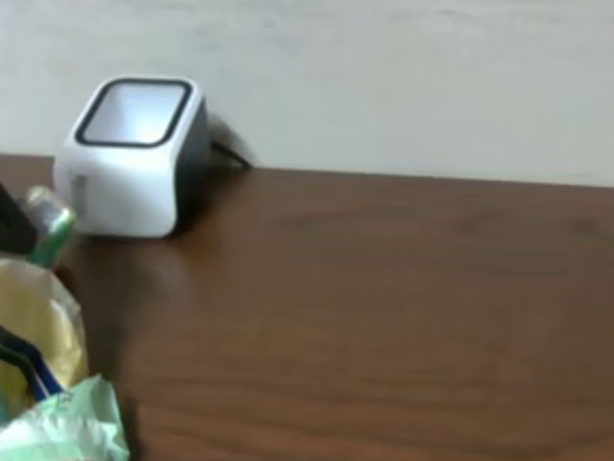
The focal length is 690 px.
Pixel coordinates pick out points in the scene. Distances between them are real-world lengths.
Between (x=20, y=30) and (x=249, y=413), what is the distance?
0.435 meters

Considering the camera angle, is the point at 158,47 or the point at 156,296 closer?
the point at 156,296

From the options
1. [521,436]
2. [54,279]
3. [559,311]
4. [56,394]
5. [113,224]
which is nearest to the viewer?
[521,436]

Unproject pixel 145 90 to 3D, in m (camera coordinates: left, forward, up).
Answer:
(0.119, 0.560, 0.106)

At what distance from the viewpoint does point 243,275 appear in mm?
474

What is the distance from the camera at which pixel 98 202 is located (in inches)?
20.42

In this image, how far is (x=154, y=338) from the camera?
1.367 feet

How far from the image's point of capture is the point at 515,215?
527 mm

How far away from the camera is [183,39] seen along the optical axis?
601mm

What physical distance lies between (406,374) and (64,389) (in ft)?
0.553

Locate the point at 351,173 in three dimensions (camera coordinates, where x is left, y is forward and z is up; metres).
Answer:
(-0.041, 0.617, 0.050)

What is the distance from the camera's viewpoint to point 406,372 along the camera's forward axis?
368 mm

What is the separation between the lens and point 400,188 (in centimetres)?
58.3

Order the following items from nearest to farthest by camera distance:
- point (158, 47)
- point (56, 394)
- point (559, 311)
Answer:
point (56, 394)
point (559, 311)
point (158, 47)

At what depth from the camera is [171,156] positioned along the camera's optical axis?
0.505 m

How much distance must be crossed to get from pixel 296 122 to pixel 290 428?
1.080 ft

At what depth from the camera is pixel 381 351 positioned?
38.8cm

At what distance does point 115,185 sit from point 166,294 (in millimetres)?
97

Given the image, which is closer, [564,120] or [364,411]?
[364,411]

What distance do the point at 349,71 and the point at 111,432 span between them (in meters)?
0.359

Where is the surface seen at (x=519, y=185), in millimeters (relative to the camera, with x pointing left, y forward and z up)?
(-183, 576, 39)

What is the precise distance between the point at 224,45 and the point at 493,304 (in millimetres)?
320

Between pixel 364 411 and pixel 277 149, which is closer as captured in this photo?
pixel 364 411
